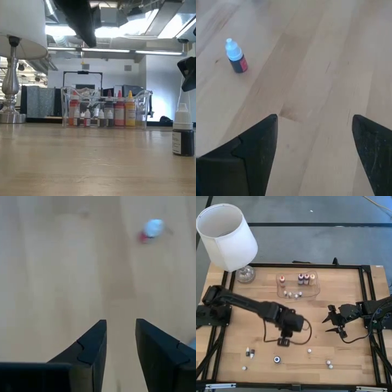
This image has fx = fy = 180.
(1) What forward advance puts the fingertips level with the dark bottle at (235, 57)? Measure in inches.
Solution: Looks like 4.4 inches.
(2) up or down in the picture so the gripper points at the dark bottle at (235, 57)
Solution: Up in the wrist-cam view.
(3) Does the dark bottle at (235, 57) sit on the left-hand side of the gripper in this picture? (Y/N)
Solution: Y
